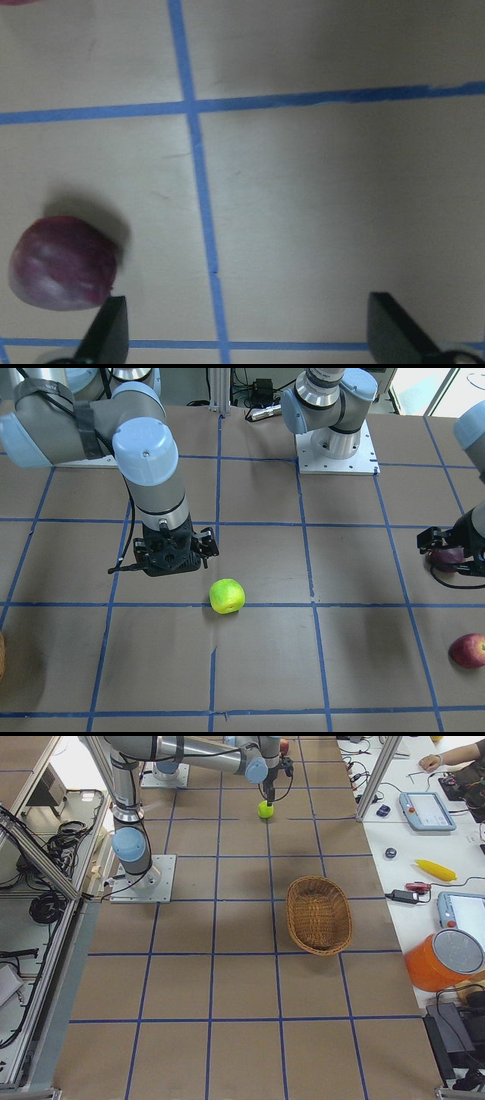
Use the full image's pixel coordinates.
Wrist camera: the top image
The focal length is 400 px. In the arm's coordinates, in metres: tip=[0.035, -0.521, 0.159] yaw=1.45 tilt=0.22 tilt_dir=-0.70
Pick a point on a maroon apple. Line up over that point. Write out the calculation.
Maroon apple: pixel (63, 262)
Spot straight below the gripper: (255, 172)
Offset right in the image ≈ -0.146 m
Offset up in the image ≈ -0.060 m
Image right, in the arm's axes = (cos(yaw), sin(yaw)) = (cos(1.45), sin(1.45)) = (0.121, 0.993)
Image up, in the arm's axes = (-sin(yaw), cos(yaw)) = (-0.993, 0.121)
Move = offset right × image right + offset up × image up = -0.146 × (0.121, 0.993) + (-0.060) × (-0.993, 0.121) = (0.042, -0.152) m
New position = tip + move = (0.035, -0.521) + (0.042, -0.152) = (0.077, -0.673) m
Length of the move = √(0.042² + (-0.152)²) = 0.158 m
Lined up before moving (within 0.02 m)? 0.158 ≥ 0.02, so no
